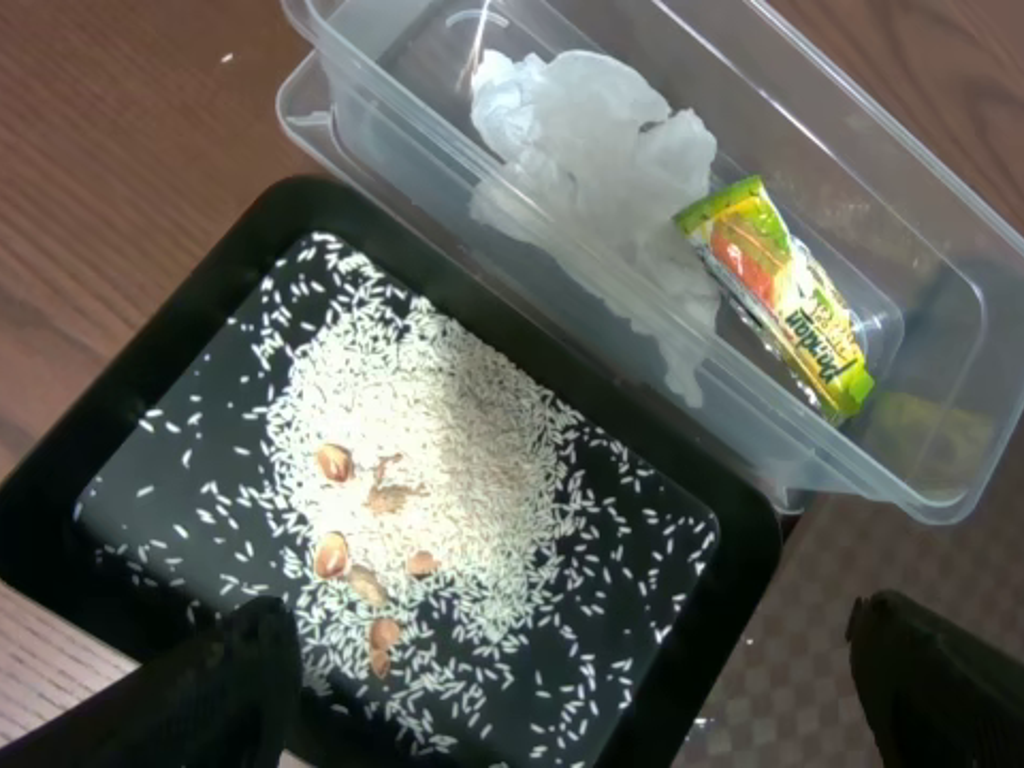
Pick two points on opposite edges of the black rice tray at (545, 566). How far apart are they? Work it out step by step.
True span ≈ 28.5 cm
Opposite edges: (124, 354), (698, 704)
Apparent span = √((698 - 124)² + (704 - 354)²) = 672 px
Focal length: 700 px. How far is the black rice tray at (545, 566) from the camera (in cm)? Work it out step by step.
Depth = focal length × true span / apparent span = 700 × 28.5 / 672 = 29.7 cm
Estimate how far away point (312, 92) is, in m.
0.322
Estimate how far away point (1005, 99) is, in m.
0.454
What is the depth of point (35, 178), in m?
0.289
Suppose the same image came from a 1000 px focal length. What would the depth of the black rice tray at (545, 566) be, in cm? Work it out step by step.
Depth = focal length × true span / apparent span = 1000 × 28.5 / 672 = 42.4 cm
